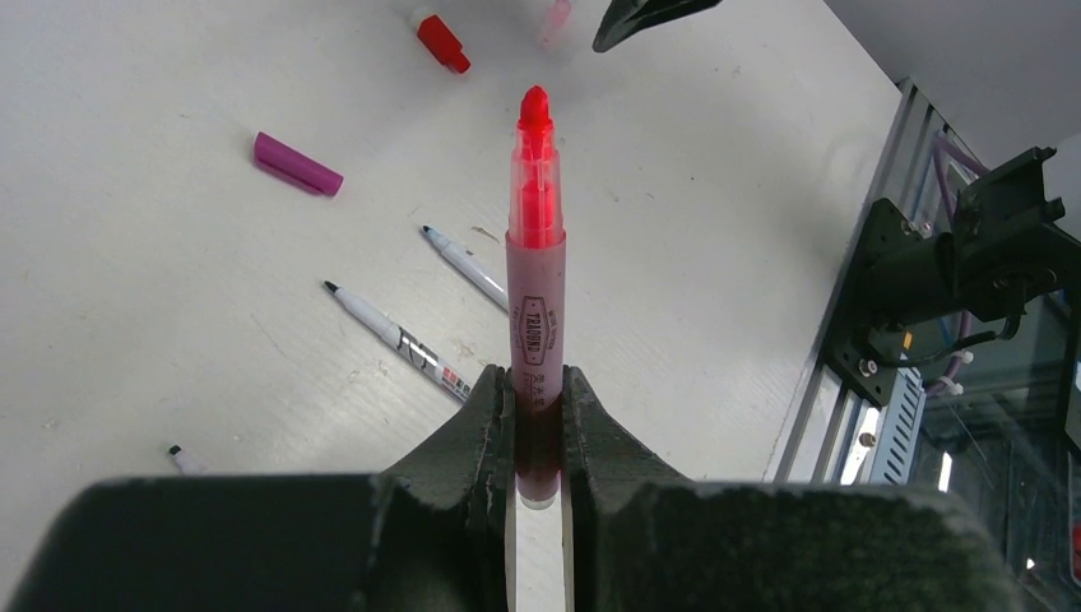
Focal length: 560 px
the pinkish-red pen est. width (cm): 1.0
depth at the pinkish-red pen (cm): 9.5
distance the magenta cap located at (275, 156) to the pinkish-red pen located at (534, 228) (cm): 21.2
